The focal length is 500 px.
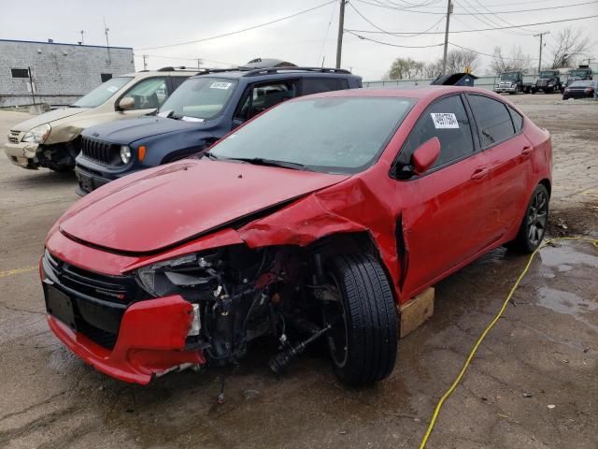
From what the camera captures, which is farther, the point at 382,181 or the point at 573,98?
the point at 573,98

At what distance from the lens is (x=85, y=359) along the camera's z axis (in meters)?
2.51

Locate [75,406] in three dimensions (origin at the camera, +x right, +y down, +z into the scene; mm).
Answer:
(-1194, 969, 2656)

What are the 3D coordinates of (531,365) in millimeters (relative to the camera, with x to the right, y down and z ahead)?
(1414, 856, 3033)

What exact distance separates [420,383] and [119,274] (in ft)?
5.79

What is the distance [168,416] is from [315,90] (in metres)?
5.31

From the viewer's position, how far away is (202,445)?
7.76 ft

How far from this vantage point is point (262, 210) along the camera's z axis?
249 cm

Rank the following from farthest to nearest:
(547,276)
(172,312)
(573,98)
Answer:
(573,98) > (547,276) > (172,312)

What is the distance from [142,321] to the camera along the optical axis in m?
2.26

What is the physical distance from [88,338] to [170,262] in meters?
0.68

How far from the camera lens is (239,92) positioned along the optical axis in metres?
6.24

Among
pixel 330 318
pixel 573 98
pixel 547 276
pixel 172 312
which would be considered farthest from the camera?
pixel 573 98

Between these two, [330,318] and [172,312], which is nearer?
[172,312]

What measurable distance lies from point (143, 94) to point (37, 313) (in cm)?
581

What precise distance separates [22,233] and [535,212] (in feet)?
18.3

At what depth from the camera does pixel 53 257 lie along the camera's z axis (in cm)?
267

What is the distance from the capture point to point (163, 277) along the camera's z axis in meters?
2.34

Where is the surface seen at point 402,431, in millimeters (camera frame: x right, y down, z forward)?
(509, 1020, 2455)

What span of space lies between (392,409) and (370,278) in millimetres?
705

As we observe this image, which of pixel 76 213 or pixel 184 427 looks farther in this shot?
pixel 76 213

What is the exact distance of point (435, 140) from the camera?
3.03 metres

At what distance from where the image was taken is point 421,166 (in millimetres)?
2912
